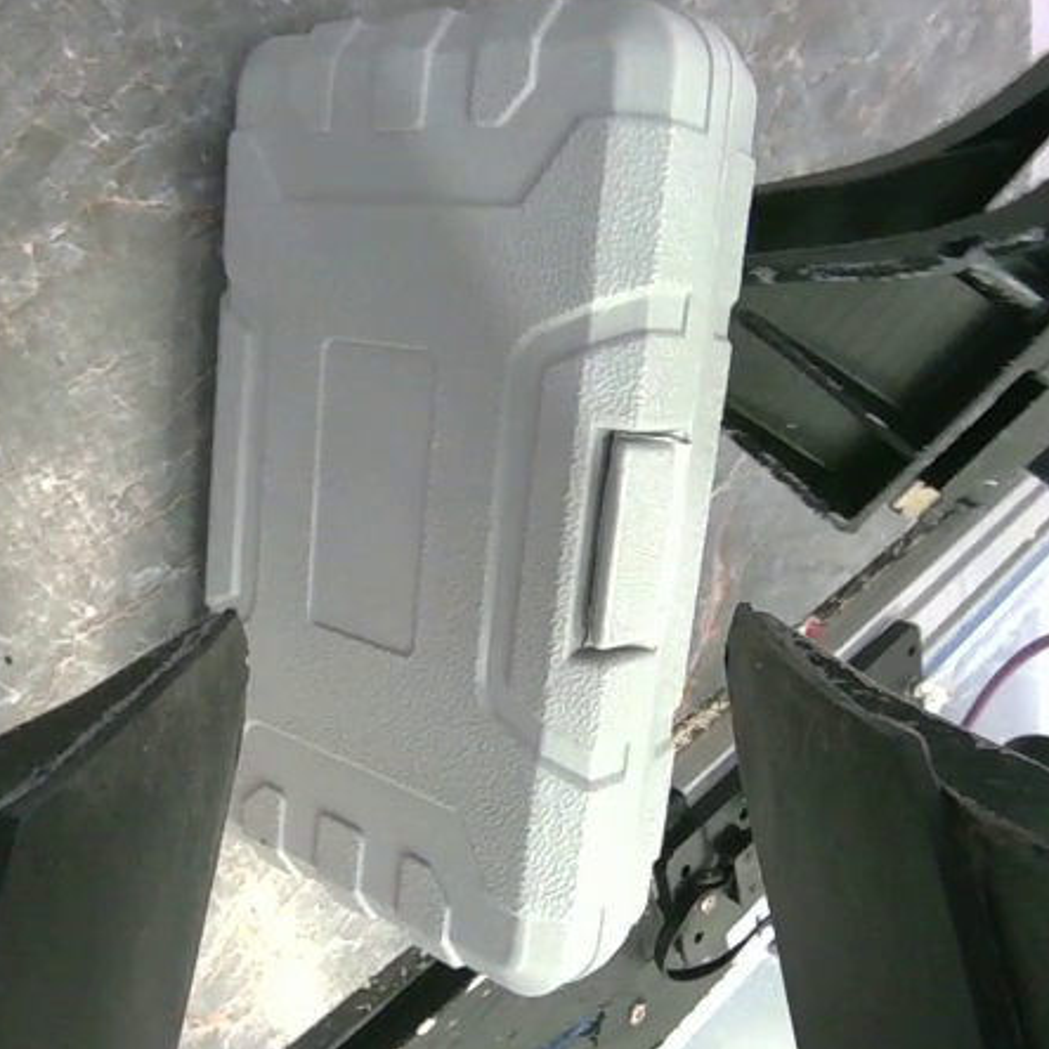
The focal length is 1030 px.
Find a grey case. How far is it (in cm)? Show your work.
Location: (494, 168)
Edge pixels: (389, 918), (513, 7)
Size in the image = √((513 - 389)² + (918 - 7)²) = 919 px
Physical size ≈ 19.0 cm
Distance from the camera = focal length × physical size / size in the image = 1030 × 19.0 / 919 = 21.3 cm
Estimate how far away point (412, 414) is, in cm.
21.2
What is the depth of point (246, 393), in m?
0.24
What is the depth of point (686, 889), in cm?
42.9
